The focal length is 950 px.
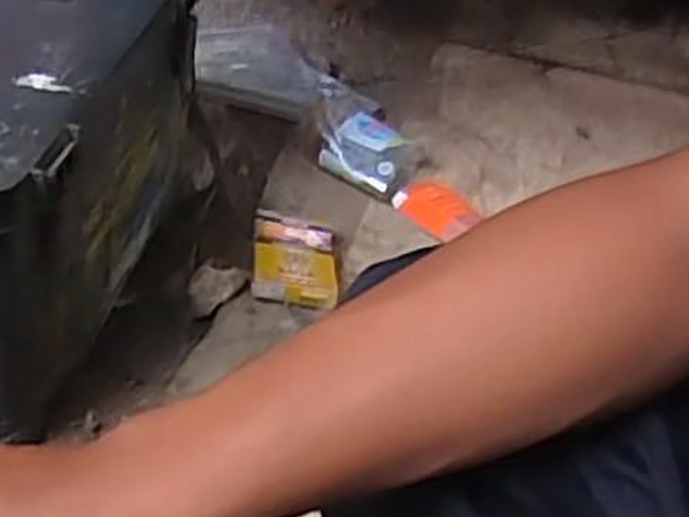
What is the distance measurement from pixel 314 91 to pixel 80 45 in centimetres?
46.5

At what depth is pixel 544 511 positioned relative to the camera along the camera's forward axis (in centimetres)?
41.9

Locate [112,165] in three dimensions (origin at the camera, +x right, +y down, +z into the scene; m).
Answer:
(-0.166, -0.066, 0.663)

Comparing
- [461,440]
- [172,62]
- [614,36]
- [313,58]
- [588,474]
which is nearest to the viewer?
[461,440]

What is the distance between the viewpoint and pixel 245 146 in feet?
3.15

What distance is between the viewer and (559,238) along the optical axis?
36.9 centimetres

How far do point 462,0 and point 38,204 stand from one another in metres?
0.99

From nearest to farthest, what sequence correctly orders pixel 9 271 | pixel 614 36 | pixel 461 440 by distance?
pixel 461 440 → pixel 9 271 → pixel 614 36

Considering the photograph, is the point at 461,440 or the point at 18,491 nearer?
the point at 18,491

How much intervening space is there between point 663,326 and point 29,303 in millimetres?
366

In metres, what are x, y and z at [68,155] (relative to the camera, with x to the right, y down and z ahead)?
(-0.161, -0.059, 0.536)

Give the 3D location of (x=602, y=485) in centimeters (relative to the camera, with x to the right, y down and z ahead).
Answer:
(10.2, 9.1, 41.2)

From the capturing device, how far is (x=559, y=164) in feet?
3.41

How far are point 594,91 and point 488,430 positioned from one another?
0.90 m

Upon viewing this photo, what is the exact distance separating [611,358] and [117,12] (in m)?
0.45

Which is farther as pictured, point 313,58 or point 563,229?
point 313,58

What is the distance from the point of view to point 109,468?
342mm

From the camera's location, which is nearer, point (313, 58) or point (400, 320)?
point (400, 320)

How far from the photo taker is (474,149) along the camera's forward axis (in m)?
1.05

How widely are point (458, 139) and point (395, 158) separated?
159 mm

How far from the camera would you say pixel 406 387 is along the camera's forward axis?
358 millimetres

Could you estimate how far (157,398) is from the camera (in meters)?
0.69

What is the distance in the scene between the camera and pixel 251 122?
988 mm
